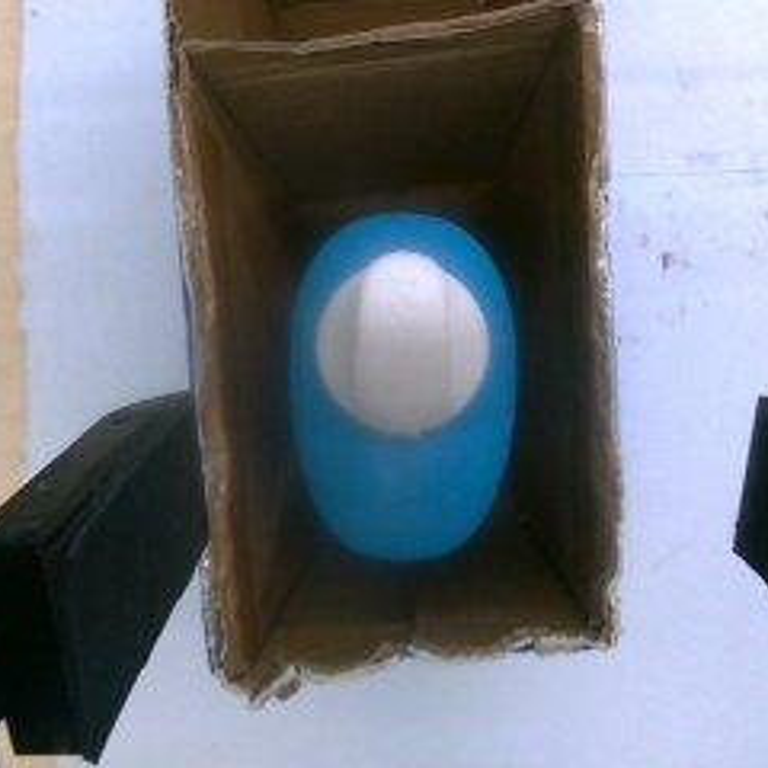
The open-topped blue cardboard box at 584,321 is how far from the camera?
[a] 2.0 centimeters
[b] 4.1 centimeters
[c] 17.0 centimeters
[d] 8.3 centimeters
c
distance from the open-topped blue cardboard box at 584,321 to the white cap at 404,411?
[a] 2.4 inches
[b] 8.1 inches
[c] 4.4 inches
a
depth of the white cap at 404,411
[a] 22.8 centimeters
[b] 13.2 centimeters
b
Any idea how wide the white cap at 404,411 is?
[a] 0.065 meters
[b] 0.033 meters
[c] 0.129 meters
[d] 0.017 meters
b
